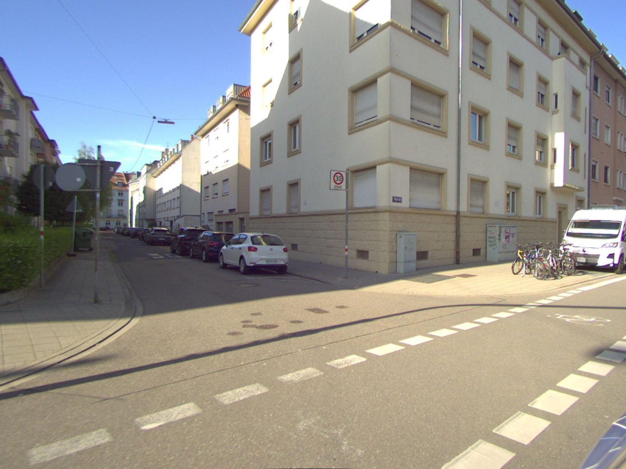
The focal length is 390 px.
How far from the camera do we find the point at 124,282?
11.6m

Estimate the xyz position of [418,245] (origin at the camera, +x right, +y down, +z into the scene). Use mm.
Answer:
(3893, 394, 14326)

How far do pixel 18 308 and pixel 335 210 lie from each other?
11210 mm

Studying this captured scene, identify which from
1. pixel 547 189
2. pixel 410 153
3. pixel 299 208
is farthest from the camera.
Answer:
pixel 547 189

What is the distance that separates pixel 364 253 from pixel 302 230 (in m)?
4.98

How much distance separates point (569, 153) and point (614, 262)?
1060 centimetres

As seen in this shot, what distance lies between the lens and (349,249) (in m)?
15.3

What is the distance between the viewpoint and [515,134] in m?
19.8

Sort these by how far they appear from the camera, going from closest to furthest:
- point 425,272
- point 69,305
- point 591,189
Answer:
point 69,305 < point 425,272 < point 591,189

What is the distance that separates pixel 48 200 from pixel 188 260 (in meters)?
19.2

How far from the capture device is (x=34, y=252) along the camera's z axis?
8.24m

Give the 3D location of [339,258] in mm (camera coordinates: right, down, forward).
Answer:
(1095, 928, 15937)

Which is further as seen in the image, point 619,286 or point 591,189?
point 591,189

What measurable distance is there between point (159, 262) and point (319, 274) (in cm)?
851

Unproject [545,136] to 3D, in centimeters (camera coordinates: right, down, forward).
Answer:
(1341, -545, 2230)

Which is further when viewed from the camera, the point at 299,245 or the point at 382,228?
the point at 299,245

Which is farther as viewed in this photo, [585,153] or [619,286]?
[585,153]

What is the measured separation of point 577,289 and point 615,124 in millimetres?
29941

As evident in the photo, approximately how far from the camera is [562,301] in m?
8.40

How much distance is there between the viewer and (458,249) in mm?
15933

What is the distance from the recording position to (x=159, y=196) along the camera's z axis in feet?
248

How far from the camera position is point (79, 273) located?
12.6 m

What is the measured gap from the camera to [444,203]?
15.4m
